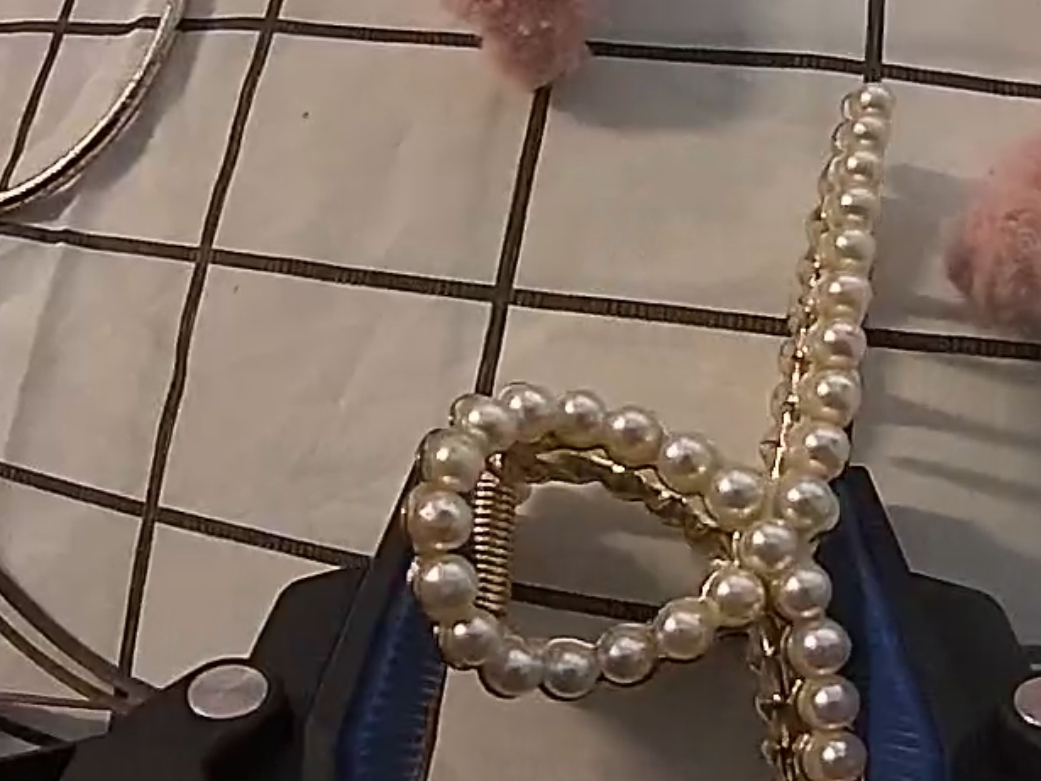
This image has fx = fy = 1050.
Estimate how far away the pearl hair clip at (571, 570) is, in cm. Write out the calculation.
Physical size: about 4.1 cm
Edges: (410, 570), (825, 571)
Size in pixels = sqrt((825 - 410)^2 + (571 - 570)^2) = 415 px
Distance = focal length * physical size / size in pixels = 1050 * 4.1 / 415 = 10.4 cm
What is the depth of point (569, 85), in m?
0.151
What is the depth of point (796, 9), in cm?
15.0
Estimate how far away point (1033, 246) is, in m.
0.115
